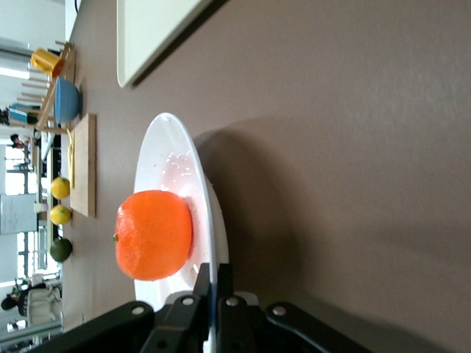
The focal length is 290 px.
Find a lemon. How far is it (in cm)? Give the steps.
Pixel: (61, 184)
Edge pixels: (60, 176), (60, 198)
Apparent size = 198 - 176 = 22 px
Physical size ≈ 7.6 cm
Distance = focal length · physical size / apparent size = 290 · 7.6 / 22 = 100.2 cm
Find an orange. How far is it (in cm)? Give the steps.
Pixel: (152, 229)
Edge pixels: (153, 190), (153, 279)
Apparent size = 279 - 190 = 89 px
Physical size ≈ 6.6 cm
Distance = focal length · physical size / apparent size = 290 · 6.6 / 89 = 21.5 cm
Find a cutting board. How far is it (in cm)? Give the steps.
Pixel: (84, 190)
Edge pixels: (82, 214), (84, 115)
Apparent size = √((84 - 82)² + (214 - 115)²) = 99 px
Physical size ≈ 24.6 cm
Distance = focal length · physical size / apparent size = 290 · 24.6 / 99 = 72.1 cm
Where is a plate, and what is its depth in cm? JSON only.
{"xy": [169, 165], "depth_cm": 24.6}
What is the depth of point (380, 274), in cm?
12.9
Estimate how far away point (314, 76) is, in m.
0.159
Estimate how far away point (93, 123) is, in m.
0.652
